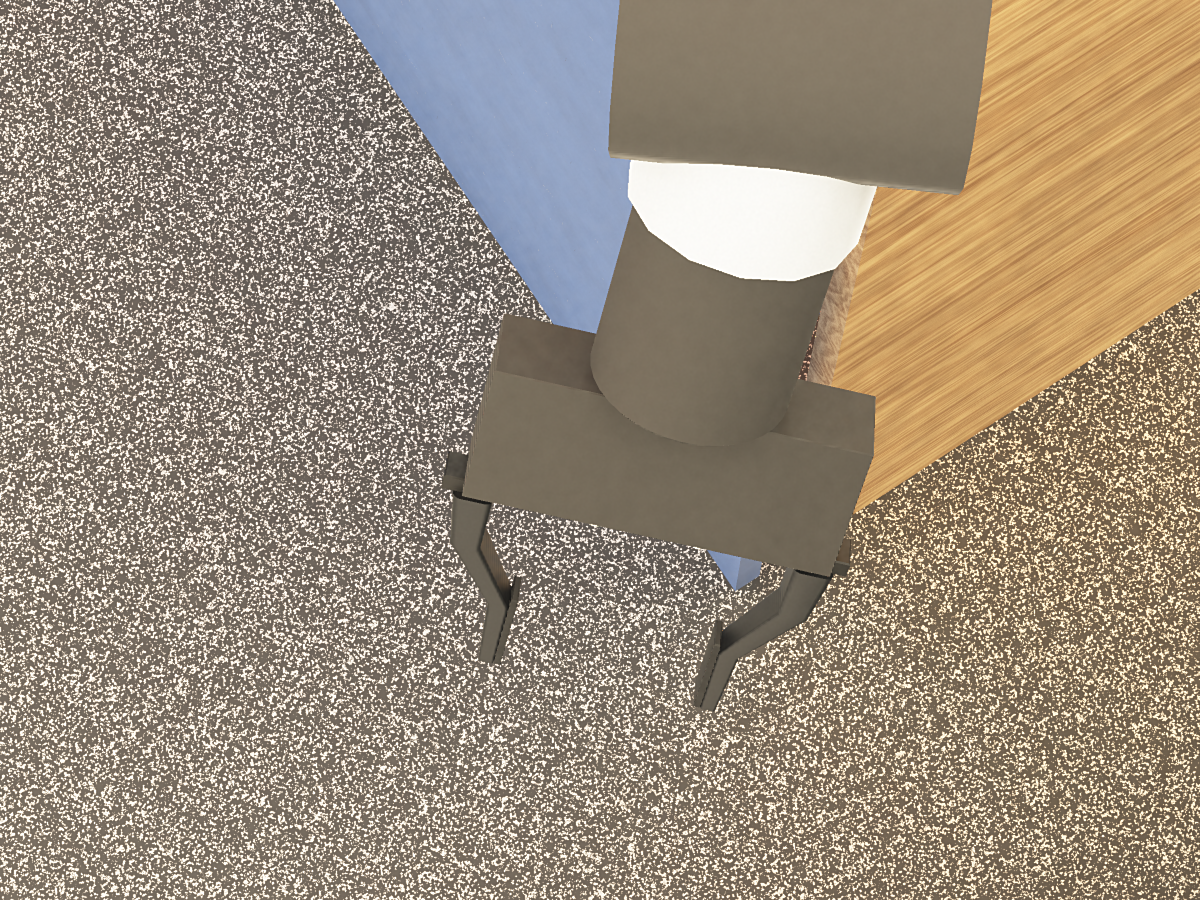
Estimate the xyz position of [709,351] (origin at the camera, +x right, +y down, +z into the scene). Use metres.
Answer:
(0.033, -0.029, 1.047)

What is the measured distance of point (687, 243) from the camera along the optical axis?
3.352 feet

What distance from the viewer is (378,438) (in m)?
2.435

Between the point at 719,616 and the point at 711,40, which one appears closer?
the point at 711,40

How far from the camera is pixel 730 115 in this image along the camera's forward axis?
97.4 cm

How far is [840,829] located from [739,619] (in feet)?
4.021

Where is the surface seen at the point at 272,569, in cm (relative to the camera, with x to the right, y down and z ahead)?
(-22.6, 8.2, 241.4)

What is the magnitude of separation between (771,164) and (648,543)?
1.432 metres

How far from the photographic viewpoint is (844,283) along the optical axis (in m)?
1.777

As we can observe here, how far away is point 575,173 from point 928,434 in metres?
0.405

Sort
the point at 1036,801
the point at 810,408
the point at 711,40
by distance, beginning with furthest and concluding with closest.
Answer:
1. the point at 1036,801
2. the point at 810,408
3. the point at 711,40

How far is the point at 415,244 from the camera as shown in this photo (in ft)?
8.094

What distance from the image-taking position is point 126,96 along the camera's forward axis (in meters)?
2.494

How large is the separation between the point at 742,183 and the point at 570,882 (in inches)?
55.55

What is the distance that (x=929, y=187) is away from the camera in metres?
1.000

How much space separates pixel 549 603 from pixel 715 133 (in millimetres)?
1441

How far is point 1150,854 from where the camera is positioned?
2.365 meters

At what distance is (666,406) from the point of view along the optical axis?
3.489 feet

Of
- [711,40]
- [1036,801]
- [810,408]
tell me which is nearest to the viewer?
[711,40]

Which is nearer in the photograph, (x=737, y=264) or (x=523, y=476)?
(x=737, y=264)

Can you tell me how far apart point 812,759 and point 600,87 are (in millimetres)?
724

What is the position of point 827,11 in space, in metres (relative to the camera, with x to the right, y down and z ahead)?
(0.062, -0.120, 0.959)

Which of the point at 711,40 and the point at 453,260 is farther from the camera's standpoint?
the point at 453,260
